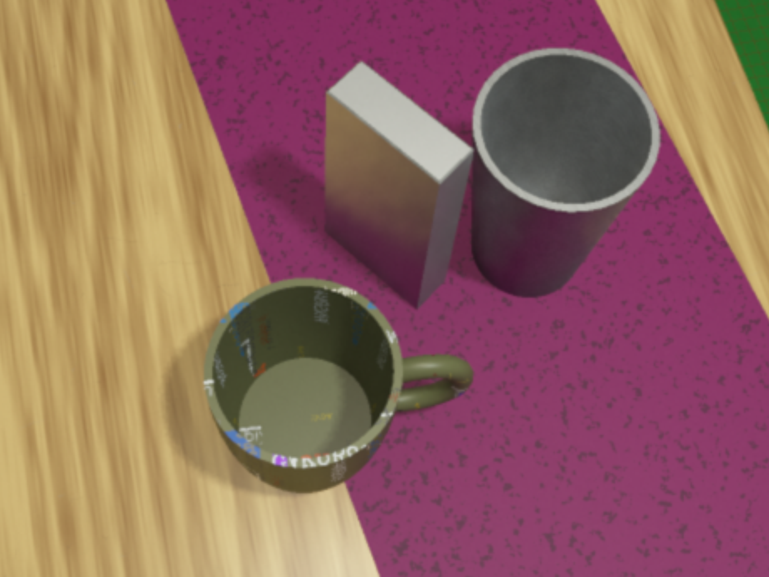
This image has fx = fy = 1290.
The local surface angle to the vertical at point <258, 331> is 5 degrees.
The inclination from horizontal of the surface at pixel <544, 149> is 84 degrees.
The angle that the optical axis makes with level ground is 67 degrees.
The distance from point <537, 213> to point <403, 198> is 54 mm.
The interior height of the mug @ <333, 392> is 67 mm.
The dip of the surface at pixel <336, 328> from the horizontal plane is 84 degrees.
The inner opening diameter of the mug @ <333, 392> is 72 mm.
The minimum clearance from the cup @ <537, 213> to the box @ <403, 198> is 6 mm.
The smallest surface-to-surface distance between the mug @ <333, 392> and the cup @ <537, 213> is 52 mm.
